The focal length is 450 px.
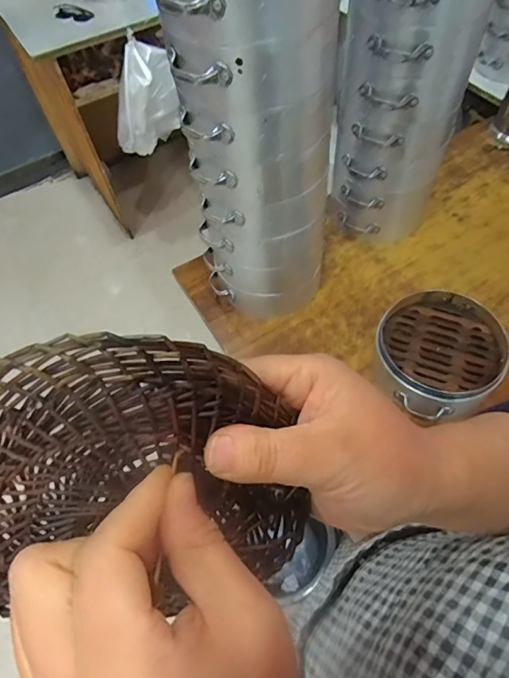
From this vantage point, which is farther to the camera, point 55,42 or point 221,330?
point 55,42

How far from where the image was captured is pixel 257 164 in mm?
560

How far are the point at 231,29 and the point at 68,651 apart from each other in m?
0.511

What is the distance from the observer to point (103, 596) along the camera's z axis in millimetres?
134

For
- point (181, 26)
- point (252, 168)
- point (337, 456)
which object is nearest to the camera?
point (337, 456)

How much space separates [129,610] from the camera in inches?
5.14

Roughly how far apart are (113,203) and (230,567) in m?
1.940

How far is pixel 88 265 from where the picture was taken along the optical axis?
1900mm

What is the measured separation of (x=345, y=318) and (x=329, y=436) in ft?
2.063

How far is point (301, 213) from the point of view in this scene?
66.1 cm

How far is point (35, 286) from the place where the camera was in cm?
194.8

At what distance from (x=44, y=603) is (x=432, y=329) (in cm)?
67.3

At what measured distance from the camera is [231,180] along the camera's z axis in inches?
22.56

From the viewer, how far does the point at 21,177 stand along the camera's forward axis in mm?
2165

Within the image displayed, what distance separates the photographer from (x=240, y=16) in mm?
443

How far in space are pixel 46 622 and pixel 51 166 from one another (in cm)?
242.9

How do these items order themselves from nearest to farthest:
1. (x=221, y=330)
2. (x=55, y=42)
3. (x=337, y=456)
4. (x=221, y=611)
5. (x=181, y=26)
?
(x=221, y=611), (x=337, y=456), (x=181, y=26), (x=221, y=330), (x=55, y=42)

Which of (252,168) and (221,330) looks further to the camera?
(221,330)

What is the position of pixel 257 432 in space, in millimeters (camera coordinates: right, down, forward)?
(1, 38, 182)

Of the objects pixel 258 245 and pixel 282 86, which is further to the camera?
pixel 258 245

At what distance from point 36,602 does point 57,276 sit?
1.978m

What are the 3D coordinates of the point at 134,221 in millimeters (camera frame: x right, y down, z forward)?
(-536, -526, 2021)

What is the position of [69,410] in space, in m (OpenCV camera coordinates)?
(-0.069, 0.027, 0.168)
